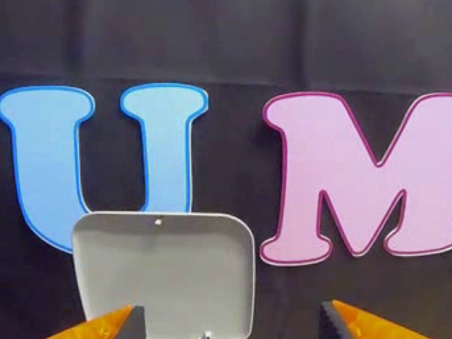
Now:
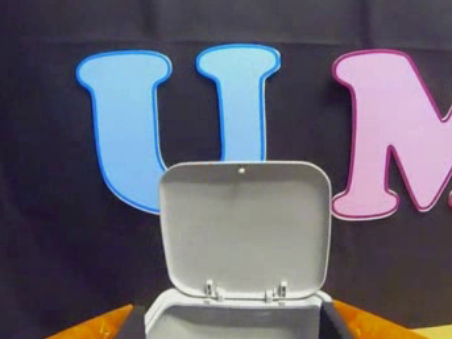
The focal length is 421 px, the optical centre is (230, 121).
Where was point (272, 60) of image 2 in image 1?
[199, 100]
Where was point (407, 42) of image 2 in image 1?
[343, 84]
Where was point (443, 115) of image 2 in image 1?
[378, 159]
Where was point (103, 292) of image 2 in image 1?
[28, 326]
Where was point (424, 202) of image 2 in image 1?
[358, 247]
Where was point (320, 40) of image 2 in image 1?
[252, 80]
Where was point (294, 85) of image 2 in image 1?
[222, 127]
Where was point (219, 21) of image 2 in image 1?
[146, 58]
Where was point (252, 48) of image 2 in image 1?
[179, 87]
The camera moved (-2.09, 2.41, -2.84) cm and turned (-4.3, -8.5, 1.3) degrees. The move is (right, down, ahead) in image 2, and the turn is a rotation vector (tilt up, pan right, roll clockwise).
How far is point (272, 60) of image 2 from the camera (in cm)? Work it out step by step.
In image 1: (199, 100)
Lens distortion: too large to triangulate
Estimated depth ≈ 66.2 cm
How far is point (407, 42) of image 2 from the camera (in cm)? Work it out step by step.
In image 1: (343, 84)
Lens distortion: too large to triangulate
Estimated depth ≈ 63.0 cm
